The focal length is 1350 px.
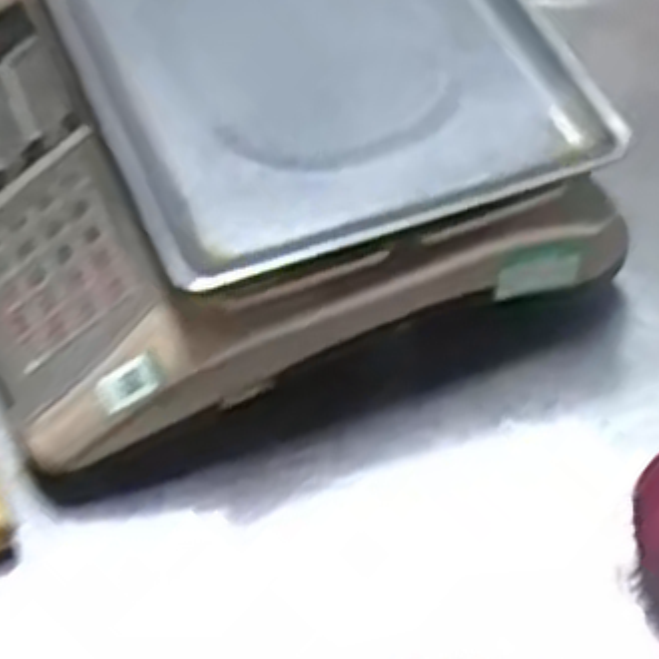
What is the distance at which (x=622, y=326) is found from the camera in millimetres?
762

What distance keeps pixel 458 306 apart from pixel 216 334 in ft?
0.449

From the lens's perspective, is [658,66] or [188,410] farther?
[658,66]

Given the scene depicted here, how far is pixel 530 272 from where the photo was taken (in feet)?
2.383

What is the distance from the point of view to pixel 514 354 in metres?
0.751

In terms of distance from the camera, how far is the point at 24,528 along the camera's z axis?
693mm

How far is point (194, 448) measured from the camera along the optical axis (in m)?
0.707

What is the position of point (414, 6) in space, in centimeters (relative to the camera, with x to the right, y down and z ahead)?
(4.6, -17.5, 74.2)

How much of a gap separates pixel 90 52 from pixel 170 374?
0.190 metres

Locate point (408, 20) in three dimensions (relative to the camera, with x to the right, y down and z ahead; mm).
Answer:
(43, -166, 739)

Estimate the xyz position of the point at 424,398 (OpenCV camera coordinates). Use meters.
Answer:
(0.053, 0.038, 0.742)

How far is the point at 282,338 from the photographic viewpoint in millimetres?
688

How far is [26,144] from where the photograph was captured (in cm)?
77.1

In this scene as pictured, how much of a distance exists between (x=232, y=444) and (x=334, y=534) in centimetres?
7.8

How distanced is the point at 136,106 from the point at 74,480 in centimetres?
19.6

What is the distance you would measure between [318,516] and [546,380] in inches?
5.78

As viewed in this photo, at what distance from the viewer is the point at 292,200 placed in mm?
684

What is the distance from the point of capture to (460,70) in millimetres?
729

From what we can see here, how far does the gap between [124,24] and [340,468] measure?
0.265 meters
